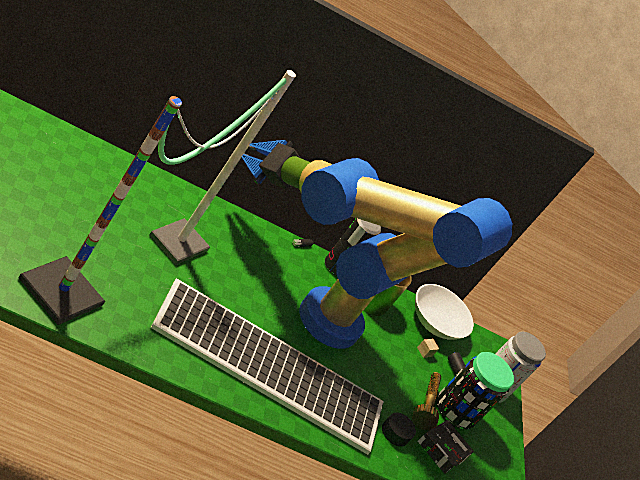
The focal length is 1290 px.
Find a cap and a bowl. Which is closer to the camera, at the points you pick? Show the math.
Cap: pixel (398, 429), depth ≈ 227.8 cm
Bowl: pixel (443, 312), depth ≈ 260.8 cm
Comparison: 227.8 < 260.8
Closer: cap
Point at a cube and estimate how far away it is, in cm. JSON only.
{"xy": [428, 348], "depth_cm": 247.7}
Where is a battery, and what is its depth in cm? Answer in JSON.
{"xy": [456, 362], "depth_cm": 249.6}
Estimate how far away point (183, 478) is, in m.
3.023
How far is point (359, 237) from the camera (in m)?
2.452
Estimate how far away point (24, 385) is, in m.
2.968
